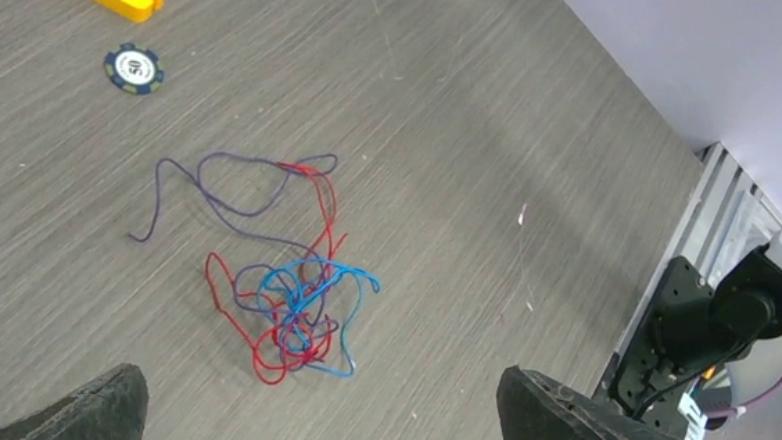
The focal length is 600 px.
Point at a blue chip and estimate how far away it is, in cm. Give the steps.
Pixel: (132, 63)
Edge pixels: (118, 50), (151, 89)
Size in the image = sqrt((151 - 118)^2 + (89 - 50)^2) = 51 px
Real size ≈ 3.6 cm
Distance = focal length * real size / size in the image = 600 * 3.6 / 51 = 42.4 cm
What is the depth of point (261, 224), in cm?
43.7
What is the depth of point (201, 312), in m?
0.400
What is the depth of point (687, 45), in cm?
68.4
